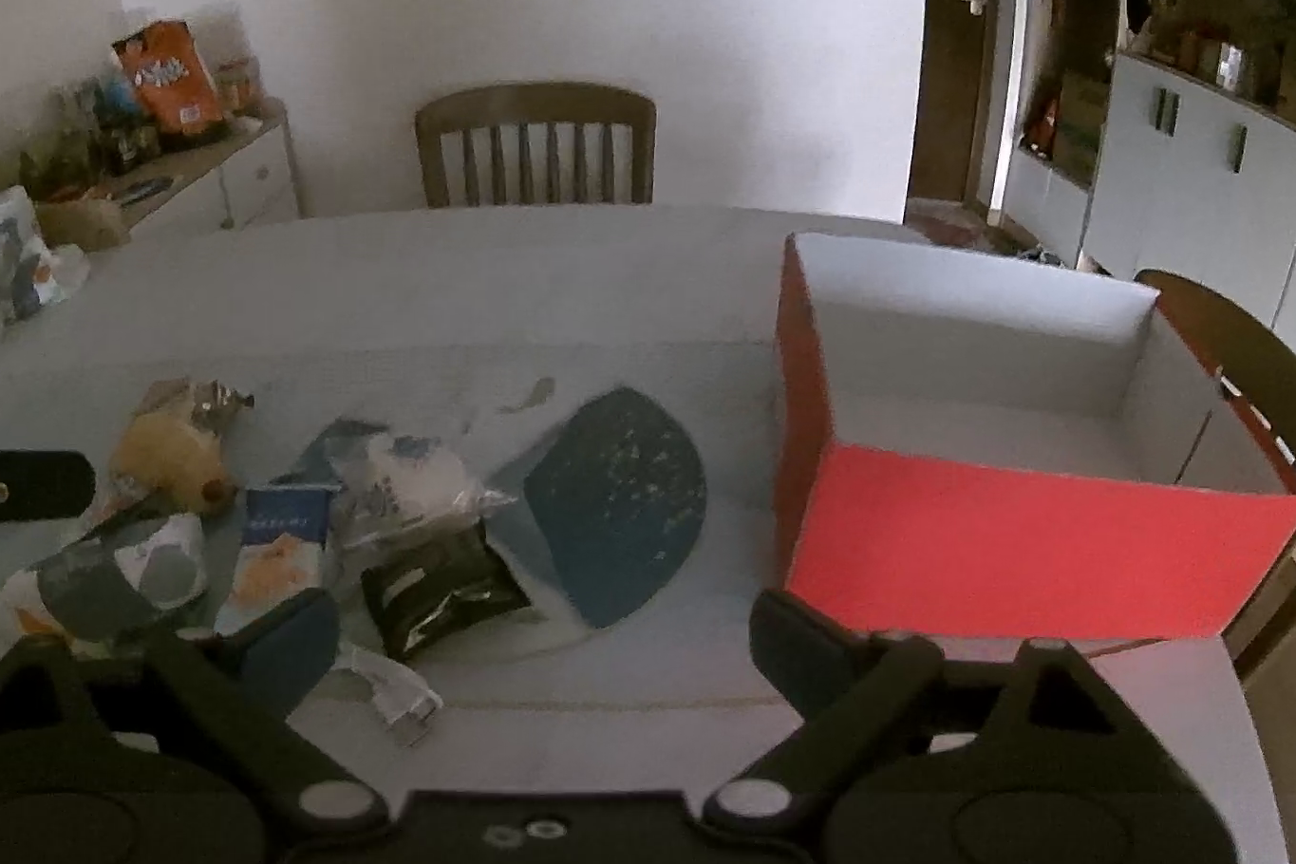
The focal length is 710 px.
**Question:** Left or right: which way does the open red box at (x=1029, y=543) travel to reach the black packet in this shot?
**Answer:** Left

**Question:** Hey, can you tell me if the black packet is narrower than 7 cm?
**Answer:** Yes

